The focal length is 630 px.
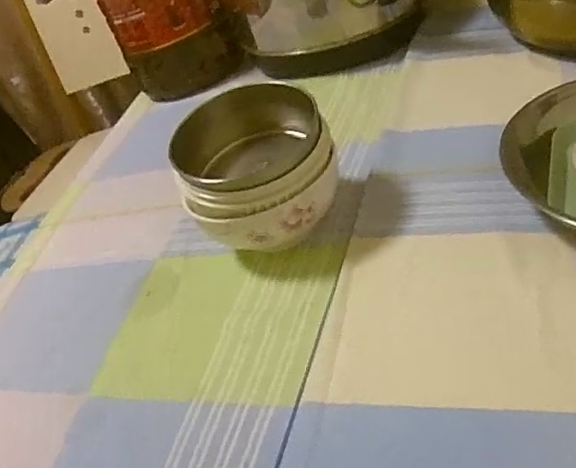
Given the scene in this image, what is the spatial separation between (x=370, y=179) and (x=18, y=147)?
226.5 cm

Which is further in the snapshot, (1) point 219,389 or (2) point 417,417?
(1) point 219,389

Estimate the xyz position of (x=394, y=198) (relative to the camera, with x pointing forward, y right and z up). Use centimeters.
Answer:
(49.8, 8.3, 2.9)

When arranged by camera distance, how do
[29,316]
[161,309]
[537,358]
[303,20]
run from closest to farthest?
[537,358]
[161,309]
[29,316]
[303,20]

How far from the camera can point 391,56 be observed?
708 millimetres

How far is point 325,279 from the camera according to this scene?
456 mm

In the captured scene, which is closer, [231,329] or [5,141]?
[231,329]

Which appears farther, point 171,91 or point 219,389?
point 171,91

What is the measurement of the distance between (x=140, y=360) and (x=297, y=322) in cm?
12.4

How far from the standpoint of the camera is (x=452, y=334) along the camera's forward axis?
372 mm

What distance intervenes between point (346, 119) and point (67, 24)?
4.341ft

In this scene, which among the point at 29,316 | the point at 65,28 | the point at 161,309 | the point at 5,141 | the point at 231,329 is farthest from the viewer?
the point at 5,141

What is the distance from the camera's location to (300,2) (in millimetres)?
689

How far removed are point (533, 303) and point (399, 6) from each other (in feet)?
1.505

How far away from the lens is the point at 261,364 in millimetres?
416

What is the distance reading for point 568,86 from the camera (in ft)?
1.575

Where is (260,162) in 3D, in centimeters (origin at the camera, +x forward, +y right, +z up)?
(49.8, -2.2, 5.6)

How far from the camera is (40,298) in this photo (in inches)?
23.02

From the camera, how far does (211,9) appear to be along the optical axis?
776 millimetres

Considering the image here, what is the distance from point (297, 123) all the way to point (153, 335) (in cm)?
19.7

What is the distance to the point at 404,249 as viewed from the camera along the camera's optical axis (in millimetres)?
448

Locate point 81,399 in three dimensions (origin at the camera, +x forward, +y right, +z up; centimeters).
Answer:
(45.4, -15.8, -11.8)

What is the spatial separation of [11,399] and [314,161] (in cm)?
31.0
